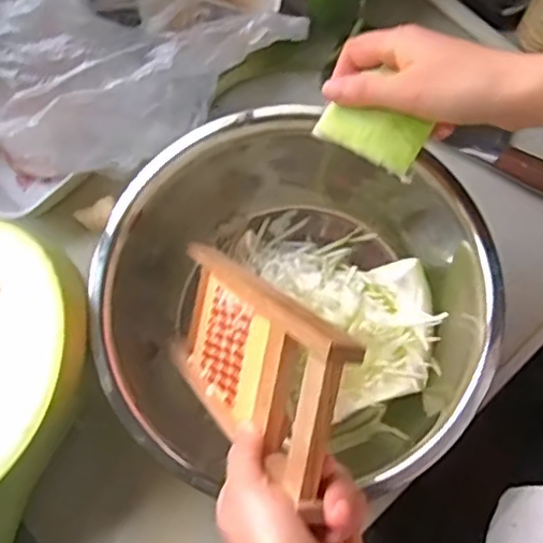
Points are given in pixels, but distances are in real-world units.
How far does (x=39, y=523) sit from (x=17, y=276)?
0.221 meters

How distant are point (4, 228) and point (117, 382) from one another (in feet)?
0.447

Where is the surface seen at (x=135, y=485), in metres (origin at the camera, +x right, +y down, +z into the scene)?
(-0.115, 0.182, 0.593)

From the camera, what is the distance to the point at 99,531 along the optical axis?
577 mm

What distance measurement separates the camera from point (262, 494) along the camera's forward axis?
0.342 metres

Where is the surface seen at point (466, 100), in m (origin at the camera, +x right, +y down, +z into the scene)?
(0.111, -0.098, 0.389)

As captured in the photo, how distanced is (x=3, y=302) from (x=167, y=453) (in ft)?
0.519

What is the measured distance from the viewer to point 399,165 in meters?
0.433

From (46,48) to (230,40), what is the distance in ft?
0.430

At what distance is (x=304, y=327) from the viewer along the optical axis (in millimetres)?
346

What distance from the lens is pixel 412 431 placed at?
566 millimetres

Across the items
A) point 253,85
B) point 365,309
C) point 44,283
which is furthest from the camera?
point 253,85

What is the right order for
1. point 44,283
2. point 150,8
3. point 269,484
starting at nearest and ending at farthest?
1. point 269,484
2. point 44,283
3. point 150,8

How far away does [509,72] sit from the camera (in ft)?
1.233

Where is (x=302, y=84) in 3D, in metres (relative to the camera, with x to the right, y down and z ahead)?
(0.030, -0.186, 0.680)

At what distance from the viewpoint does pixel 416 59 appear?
39.9 centimetres

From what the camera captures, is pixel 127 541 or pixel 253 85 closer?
pixel 127 541

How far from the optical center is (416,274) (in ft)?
1.867

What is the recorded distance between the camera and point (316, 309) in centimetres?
53.6

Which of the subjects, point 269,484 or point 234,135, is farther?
point 234,135

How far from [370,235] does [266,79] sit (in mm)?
191

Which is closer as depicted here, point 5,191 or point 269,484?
point 269,484

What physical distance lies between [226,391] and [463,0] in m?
0.459
